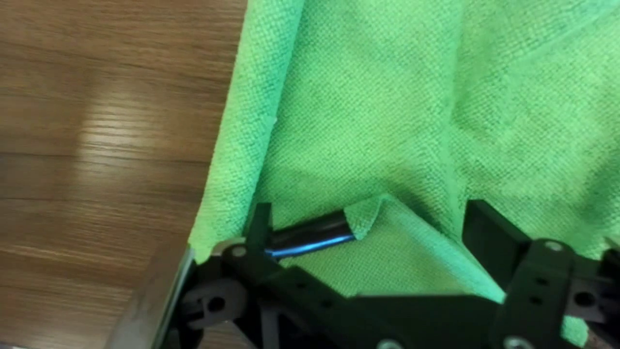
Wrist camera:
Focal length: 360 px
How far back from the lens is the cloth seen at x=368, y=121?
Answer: 0.170 meters
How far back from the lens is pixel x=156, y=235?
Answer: 0.220 meters
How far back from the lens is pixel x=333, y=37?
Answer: 0.164 meters
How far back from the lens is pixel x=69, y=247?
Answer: 0.234 meters
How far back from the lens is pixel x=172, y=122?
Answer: 0.196 meters
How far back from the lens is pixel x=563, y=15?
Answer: 0.146 meters
